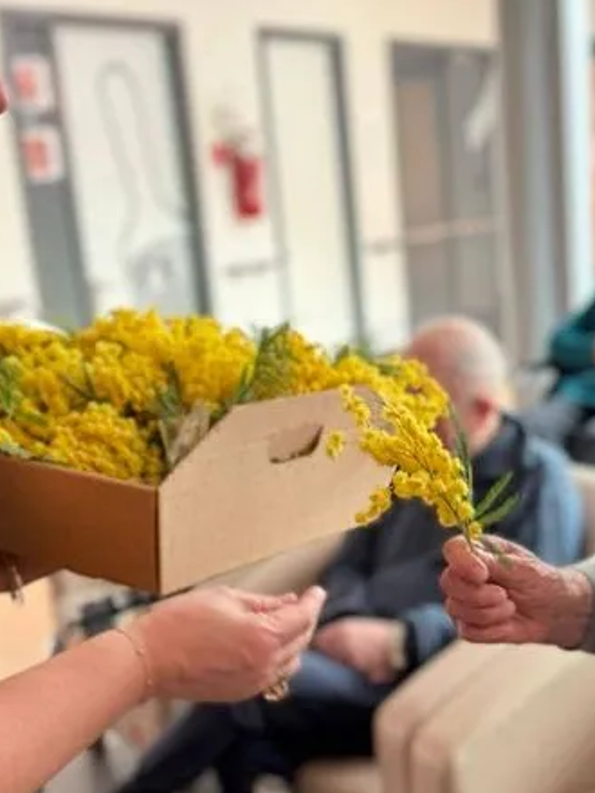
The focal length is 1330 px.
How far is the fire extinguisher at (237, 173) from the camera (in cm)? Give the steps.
Endpoints: (228, 136), (259, 219)
Actual size ≈ 40.0 cm
Apparent size = √((259 - 228)² + (219 - 136)²) = 89 px
Distance = focal length · actual size / apparent size = 1330 · 40.0 / 89 = 597.8 cm
